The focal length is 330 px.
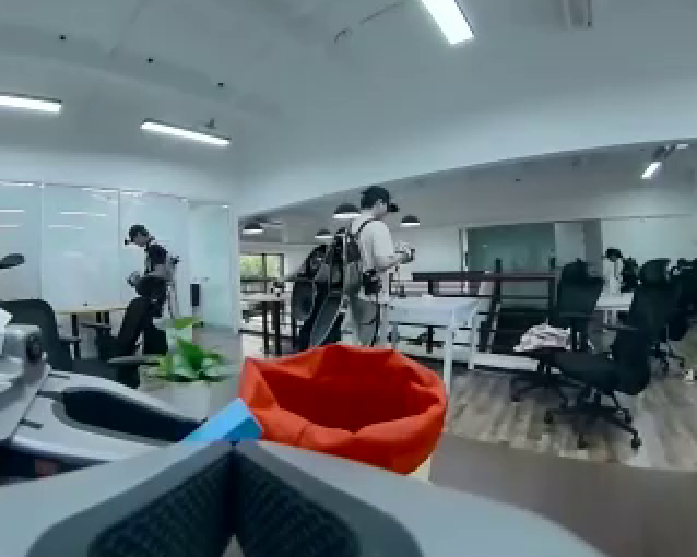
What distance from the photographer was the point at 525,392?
265.9 centimetres

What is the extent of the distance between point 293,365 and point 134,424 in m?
0.189

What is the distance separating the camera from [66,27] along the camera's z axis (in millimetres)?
1998

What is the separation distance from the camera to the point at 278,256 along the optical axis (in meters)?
5.599

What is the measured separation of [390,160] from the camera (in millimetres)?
4045

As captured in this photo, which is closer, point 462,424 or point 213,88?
point 462,424

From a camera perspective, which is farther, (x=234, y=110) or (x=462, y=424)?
(x=234, y=110)

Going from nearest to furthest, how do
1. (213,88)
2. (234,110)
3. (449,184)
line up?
(213,88)
(234,110)
(449,184)

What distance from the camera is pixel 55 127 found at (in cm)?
295.2

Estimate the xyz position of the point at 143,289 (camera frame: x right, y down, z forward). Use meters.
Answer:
(-1.233, 0.067, 1.724)

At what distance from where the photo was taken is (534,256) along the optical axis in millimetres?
5326

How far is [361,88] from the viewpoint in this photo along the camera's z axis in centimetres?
405.9

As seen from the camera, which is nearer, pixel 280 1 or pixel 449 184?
pixel 280 1

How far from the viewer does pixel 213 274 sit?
5.092m

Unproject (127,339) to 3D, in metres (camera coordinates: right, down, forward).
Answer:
(-1.288, 0.377, 1.629)

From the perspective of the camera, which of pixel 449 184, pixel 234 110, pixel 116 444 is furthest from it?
pixel 449 184

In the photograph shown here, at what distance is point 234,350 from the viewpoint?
4.167 m

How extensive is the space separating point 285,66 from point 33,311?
396.3 centimetres

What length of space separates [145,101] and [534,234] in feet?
20.118

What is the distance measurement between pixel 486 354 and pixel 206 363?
11.646 feet

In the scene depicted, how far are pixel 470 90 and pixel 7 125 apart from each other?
5556 mm

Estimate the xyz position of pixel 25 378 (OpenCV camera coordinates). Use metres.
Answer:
(-0.169, 0.057, 0.116)

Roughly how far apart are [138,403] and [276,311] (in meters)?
4.396
